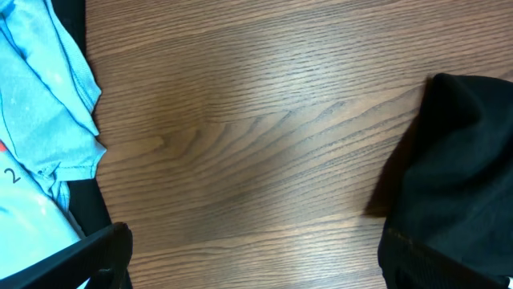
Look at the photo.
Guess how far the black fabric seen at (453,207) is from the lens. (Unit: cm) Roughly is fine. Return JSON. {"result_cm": 23}
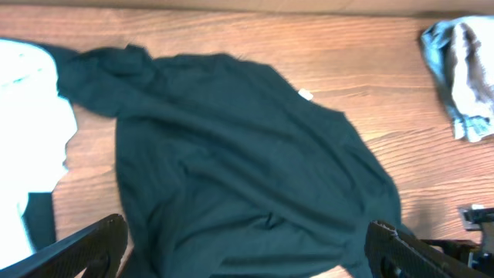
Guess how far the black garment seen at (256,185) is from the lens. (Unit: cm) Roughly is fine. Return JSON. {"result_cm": 43}
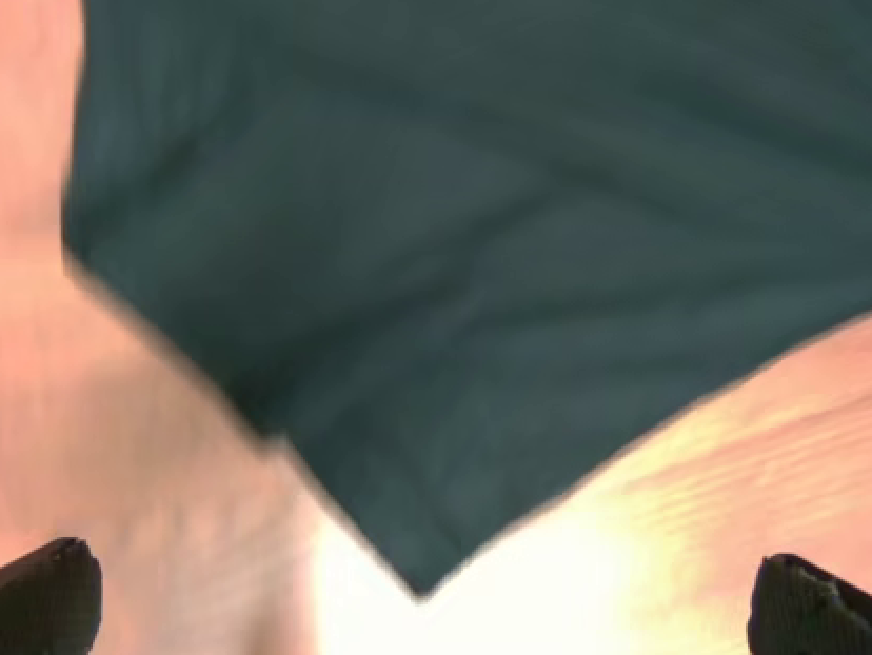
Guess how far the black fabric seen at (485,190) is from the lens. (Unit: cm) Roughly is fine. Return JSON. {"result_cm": 42}
